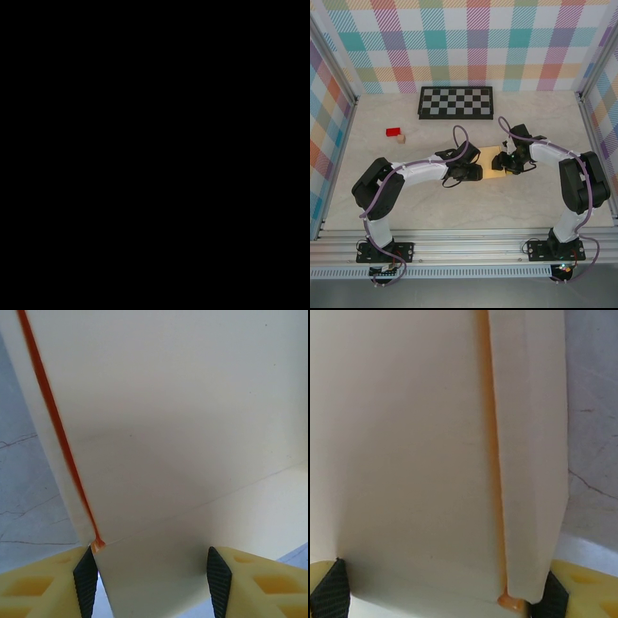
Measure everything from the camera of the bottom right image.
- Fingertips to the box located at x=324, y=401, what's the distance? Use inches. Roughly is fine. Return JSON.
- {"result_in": 2}
